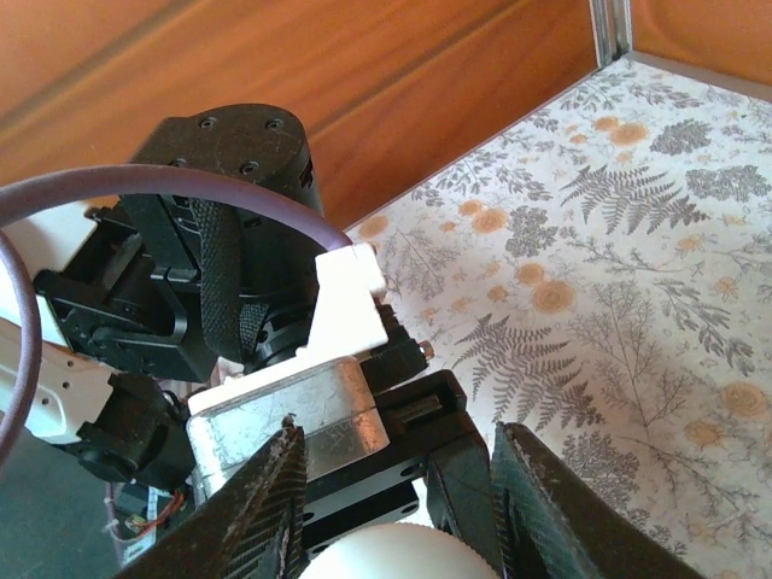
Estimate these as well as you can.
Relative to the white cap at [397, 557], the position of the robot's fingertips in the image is higher.
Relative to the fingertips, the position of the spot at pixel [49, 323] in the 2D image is higher.
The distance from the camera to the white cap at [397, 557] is 0.070 m.
